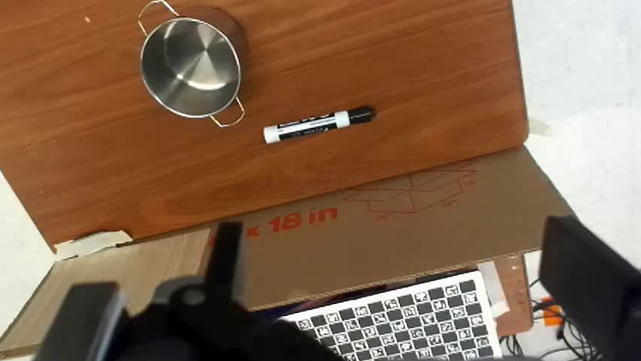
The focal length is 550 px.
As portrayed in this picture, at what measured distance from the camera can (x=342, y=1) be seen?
57.9 centimetres

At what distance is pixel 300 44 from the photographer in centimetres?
60.2

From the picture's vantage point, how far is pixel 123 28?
1.955ft

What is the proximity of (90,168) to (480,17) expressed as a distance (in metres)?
0.496

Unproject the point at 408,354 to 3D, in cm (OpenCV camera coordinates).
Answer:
(10.6, 21.1, 67.0)

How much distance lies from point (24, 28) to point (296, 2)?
12.08 inches

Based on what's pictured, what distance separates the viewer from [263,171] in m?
0.678

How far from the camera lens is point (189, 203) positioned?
0.705m

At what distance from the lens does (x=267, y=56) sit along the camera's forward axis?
1.999 feet

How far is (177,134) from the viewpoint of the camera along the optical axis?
2.159ft

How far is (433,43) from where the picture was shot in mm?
605

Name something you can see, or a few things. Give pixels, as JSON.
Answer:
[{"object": "checkered board", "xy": [398, 320]}]

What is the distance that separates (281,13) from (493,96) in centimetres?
25.8

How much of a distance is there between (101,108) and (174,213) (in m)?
0.160

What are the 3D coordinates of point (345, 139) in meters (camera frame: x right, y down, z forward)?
(0.030, -0.049, 0.657)
